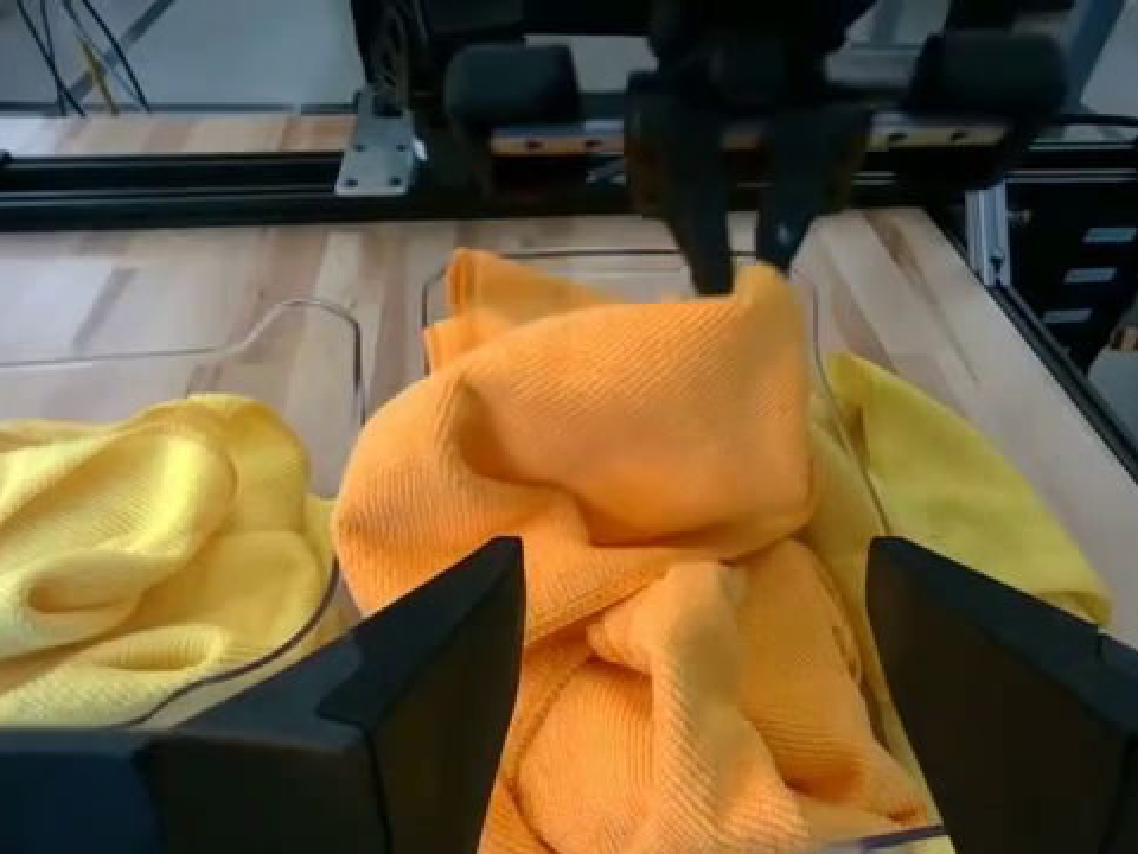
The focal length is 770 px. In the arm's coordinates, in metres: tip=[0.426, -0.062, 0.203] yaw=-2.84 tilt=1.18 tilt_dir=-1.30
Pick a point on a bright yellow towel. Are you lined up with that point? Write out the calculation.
Bright yellow towel: pixel (98, 558)
Where the gripper would land if it went straight down: (654, 825)
Offset right in the picture ~ -0.153 m
Offset up in the picture ~ 0.065 m
Picture right, in the arm's axes = (cos(yaw), sin(yaw)) = (cos(-2.84), sin(-2.84)) = (-0.955, -0.297)
Picture up, in the arm's axes = (-sin(yaw), cos(yaw)) = (0.297, -0.955)
Move = offset right * picture right + offset up * picture up = -0.153 * (-0.955, -0.297) + 0.065 * (0.297, -0.955) = (0.165, -0.017) m
Goal = tip + move = (0.426, -0.062) + (0.165, -0.017) = (0.591, -0.079) m
Distance to move = sqrt(0.165**2 + (-0.017)**2) = 0.166 m
Lined up (within 0.02 m)? 0.166 >= 0.02, so no
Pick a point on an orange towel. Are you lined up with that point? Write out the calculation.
Orange towel: pixel (593, 435)
Where the gripper would land if it went straight down: (654, 825)
Offset right in the picture ~ -0.017 m
Offset up in the picture ~ 0.092 m
Picture right, in the arm's axes = (cos(yaw), sin(yaw)) = (cos(-2.84), sin(-2.84)) = (-0.955, -0.297)
Picture up, in the arm's axes = (-sin(yaw), cos(yaw)) = (0.297, -0.955)
Move = offset right * picture right + offset up * picture up = -0.017 * (-0.955, -0.297) + 0.092 * (0.297, -0.955) = (0.044, -0.083) m
Goal = tip + move = (0.426, -0.062) + (0.044, -0.083) = (0.470, -0.145) m
Distance to move = sqrt(0.044**2 + (-0.083)**2) = 0.094 m
Lined up (within 0.02 m)? 0.094 >= 0.02, so no
